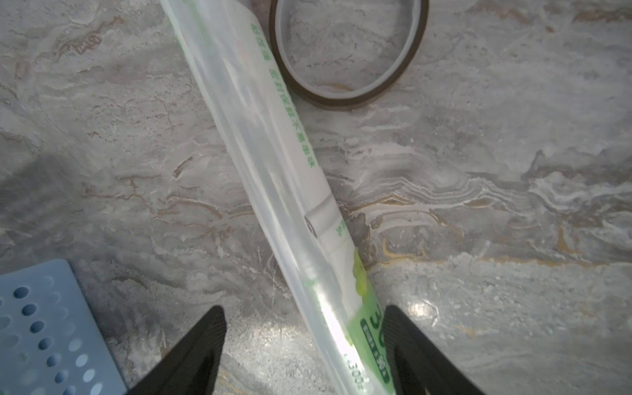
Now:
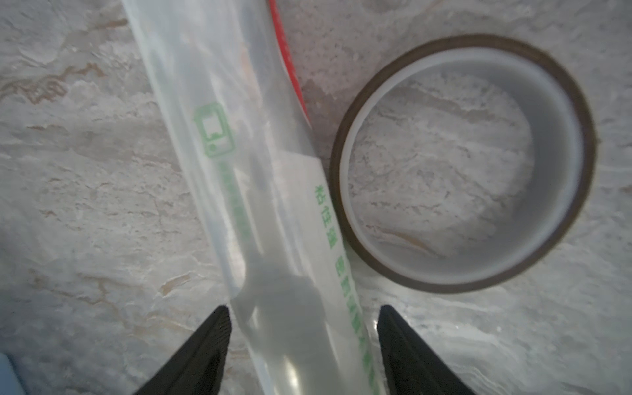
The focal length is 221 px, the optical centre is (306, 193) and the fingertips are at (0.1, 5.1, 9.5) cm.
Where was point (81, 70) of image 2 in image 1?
[110, 23]
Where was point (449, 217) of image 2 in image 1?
[360, 62]
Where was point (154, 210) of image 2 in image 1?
[164, 111]
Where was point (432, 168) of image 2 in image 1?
[342, 29]
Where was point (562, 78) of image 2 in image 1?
out of view
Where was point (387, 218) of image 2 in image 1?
[319, 74]
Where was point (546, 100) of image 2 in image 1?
out of view
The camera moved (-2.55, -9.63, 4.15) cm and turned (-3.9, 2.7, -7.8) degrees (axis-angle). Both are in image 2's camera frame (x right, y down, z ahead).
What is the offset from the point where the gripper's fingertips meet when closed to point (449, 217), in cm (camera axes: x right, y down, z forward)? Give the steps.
Same point in image 1: (360, 62)
Lens distortion: small, but non-square pixels can throw off triangulation
Depth by eye ≈ 10.2 cm
Right of the camera = (x - centre x) × depth / focal length = (449 - 306) × 10.2 / 221 = 6.6 cm
Down from the camera = (y - centre y) × depth / focal length = (217 - 193) × 10.2 / 221 = 1.1 cm
From the fingertips = (right, down, depth) - fingertips = (6.6, 1.1, 10.2) - (0.1, 5.1, 9.5) = (6.5, -4.0, 0.7) cm
Between the fingers? no
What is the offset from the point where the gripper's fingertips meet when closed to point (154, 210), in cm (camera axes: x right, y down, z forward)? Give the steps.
Same point in image 1: (164, 111)
Lens distortion: small
Corrected for the turn = (164, 111) rotated by (3.9, -2.7, 7.8) degrees = (158, 70)
Shift in y = 70 - 210 = -140 px
Pixels from centre = 70 - 193 = -123 px
Depth = (focal length × move down - pixels from centre × move ahead) / shift = (221 × (-9.63) - (-123) × 4.15) / (-140) = (-2128.23 - (-510.45)) / (-140) = -1617.78 / (-140) = 11.6 cm
Right of the camera = (x - centre x) × depth / focal length = (154 - 306) × 11.6 / 221 = -8.0 cm
Down from the camera = (y - centre y) × depth / focal length = (210 - 193) × 11.6 / 221 = 0.9 cm
From the fingertips = (right, down, depth) - fingertips = (-8.0, 0.9, 11.6) - (0.1, 5.1, 9.5) = (-8.1, -4.2, 2.1) cm
Between the fingers? no
